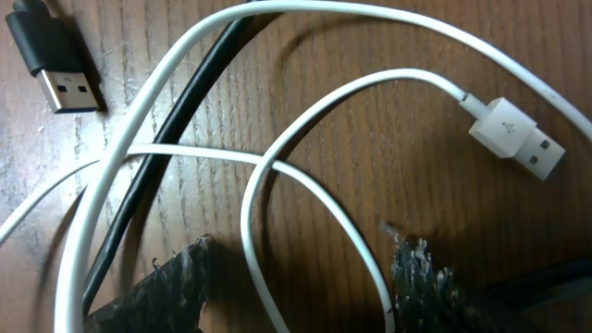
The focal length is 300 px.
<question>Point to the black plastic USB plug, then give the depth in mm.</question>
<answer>(55, 68), 89 millimeters</answer>
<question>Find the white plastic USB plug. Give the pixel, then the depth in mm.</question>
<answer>(515, 139), 90 millimeters</answer>
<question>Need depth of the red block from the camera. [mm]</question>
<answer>I can't answer that: there isn't a red block in the photo.</answer>
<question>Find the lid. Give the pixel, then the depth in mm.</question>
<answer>This photo doesn't show any lid.</answer>
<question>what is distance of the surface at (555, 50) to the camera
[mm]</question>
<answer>It's 92 millimeters away.</answer>
